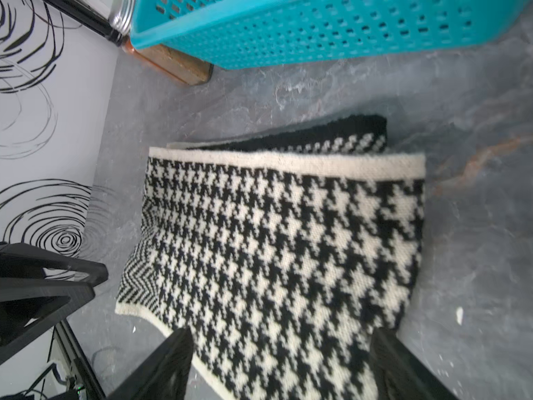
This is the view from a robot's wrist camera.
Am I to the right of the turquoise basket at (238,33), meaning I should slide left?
Yep.
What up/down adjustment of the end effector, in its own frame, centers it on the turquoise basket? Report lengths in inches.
Target offset 4.8 in up.
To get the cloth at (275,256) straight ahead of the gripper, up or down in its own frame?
You'd move down.
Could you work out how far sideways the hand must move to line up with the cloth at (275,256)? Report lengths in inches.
Probably 0.3 in to the left.
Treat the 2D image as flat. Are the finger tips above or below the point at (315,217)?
In the 2D image, the finger tips are below the point at (315,217).
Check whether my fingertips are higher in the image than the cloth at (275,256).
Nope.
